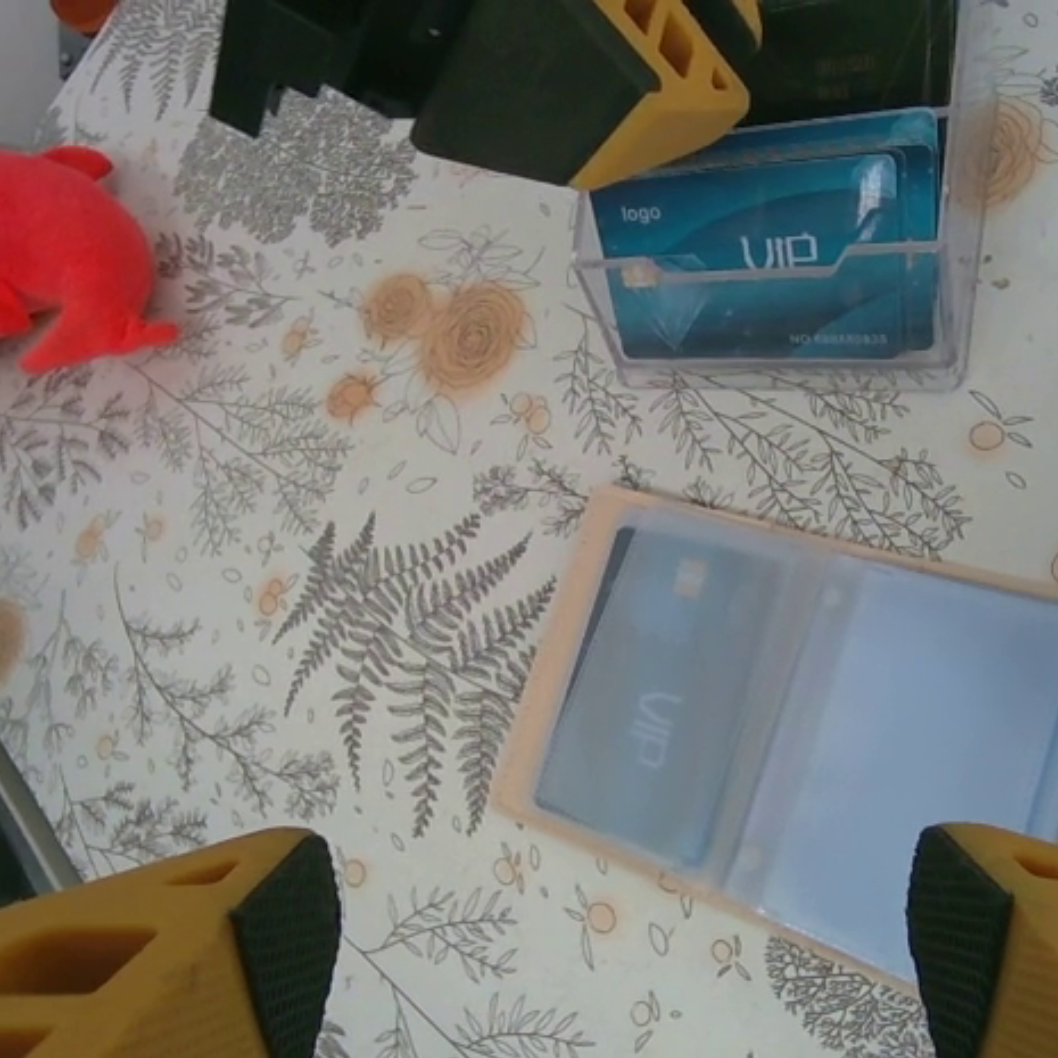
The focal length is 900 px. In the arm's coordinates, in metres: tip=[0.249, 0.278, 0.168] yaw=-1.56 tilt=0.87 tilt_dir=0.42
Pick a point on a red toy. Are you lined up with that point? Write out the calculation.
Red toy: at (1, 251)
Spot straight below the gripper: (876, 849)
Offset right in the image: about -0.340 m
Offset up in the image: about 0.248 m
Image right, in the arm's axes = (cos(yaw), sin(yaw)) = (cos(-1.56), sin(-1.56)) = (0.011, -1.000)
Image up, in the arm's axes = (-sin(yaw), cos(yaw)) = (1.000, 0.011)
Move = offset right * image right + offset up * image up = -0.340 * (0.011, -1.000) + 0.248 * (1.000, 0.011) = (0.244, 0.343) m
Target = tip + move = (0.249, 0.278) + (0.244, 0.343) = (0.493, 0.621) m
Length of the move = sqrt(0.244^2 + 0.343^2) = 0.421 m
Lined up (within 0.02 m)? 0.421 >= 0.02, so no
